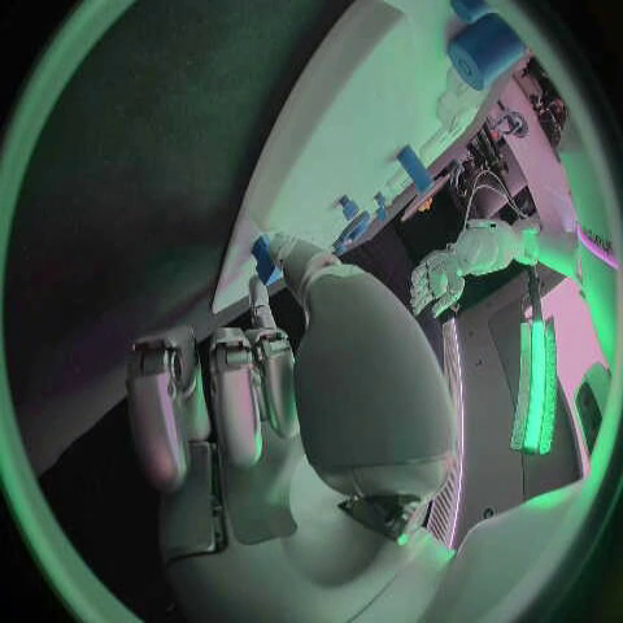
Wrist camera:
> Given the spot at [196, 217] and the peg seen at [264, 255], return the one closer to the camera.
The spot at [196, 217].
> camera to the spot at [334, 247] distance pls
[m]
0.304 m.
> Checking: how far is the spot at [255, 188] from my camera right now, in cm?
8.0 cm.
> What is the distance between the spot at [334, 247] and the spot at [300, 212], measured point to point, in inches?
8.0 in.
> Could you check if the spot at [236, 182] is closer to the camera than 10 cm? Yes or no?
Yes.
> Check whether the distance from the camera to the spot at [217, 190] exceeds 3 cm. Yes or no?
Yes.
